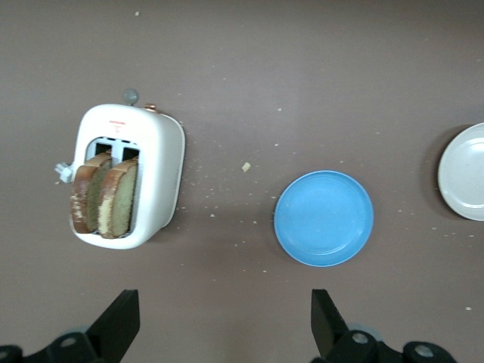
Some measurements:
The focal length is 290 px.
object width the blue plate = 200 millimetres
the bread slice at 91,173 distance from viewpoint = 386 millimetres
